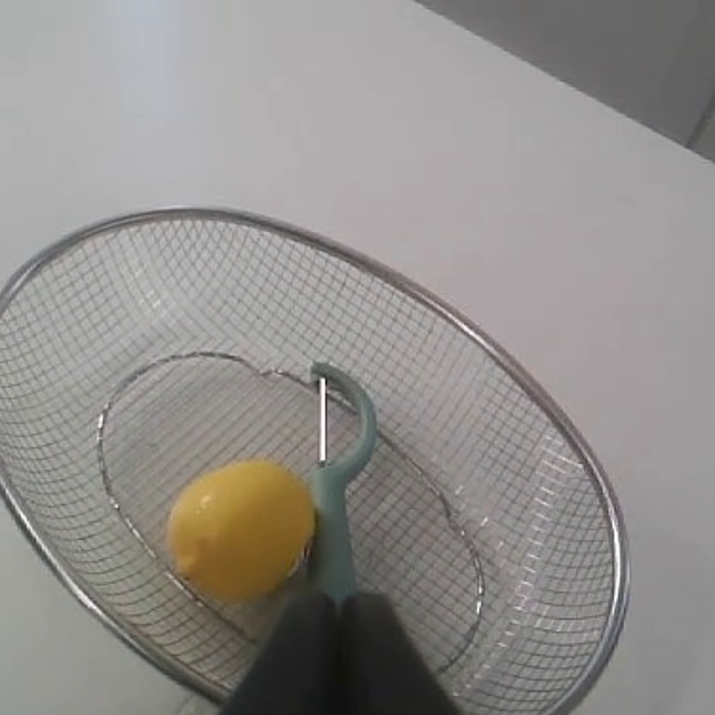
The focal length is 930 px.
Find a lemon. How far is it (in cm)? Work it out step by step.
Pixel: (240, 527)
Endpoints: (195, 586), (283, 469)
Apparent span = √((283 − 195)² + (586 − 469)²) = 146 px
Physical span ≈ 6.3 cm
Depth = focal length × physical span ÷ apparent span = 930 × 6.3 ÷ 146 = 40.1 cm
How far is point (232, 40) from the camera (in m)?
0.67
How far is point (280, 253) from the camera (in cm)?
48.3
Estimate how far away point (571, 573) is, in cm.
39.3
